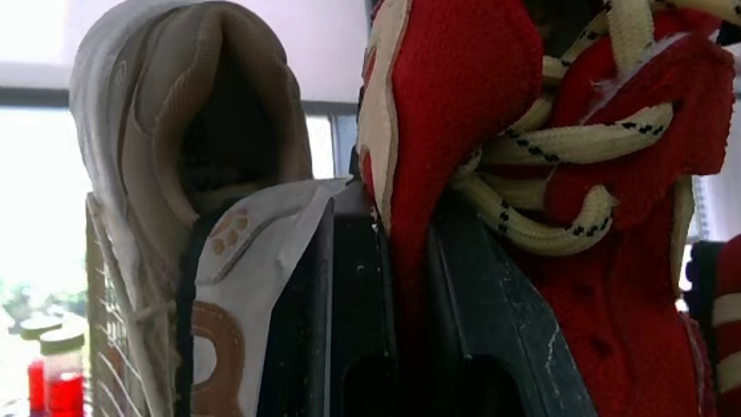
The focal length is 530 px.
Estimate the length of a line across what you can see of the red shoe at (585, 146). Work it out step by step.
Physical size ≈ 5.8 cm
Opposite edges: (360, 128), (723, 157)
Apparent size = sqrt((723 - 360)^2 + (157 - 128)^2) = 364 px
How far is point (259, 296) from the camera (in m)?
0.12
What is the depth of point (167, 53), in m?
0.17
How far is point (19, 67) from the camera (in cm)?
82.9
